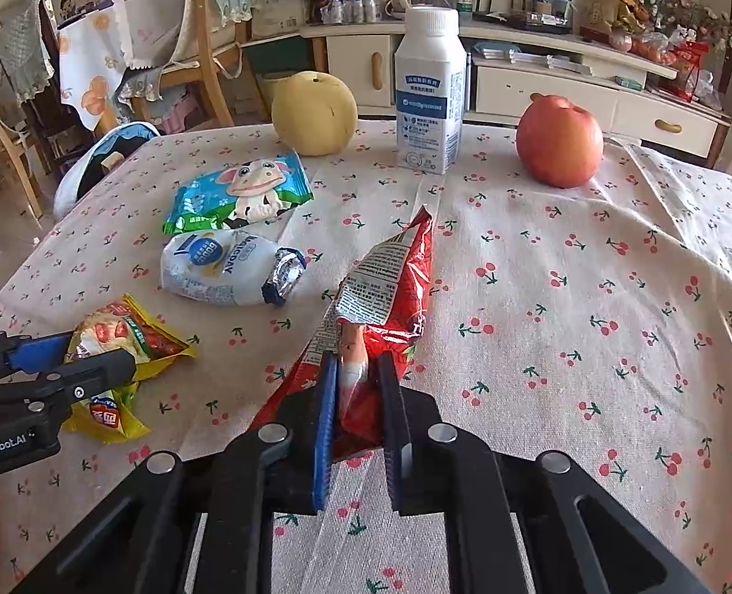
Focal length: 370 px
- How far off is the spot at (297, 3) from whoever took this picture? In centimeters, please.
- Its depth is about 109.8 cm.
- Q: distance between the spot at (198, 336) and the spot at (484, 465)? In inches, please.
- My estimate is 6.9 in.
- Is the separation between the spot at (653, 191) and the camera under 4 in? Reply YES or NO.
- NO
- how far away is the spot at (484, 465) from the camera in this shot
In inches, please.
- Looks like 2.7 in.
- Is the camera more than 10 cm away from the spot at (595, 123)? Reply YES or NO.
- YES
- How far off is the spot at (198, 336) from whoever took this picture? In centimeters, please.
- Roughly 19.4 cm from the viewpoint.
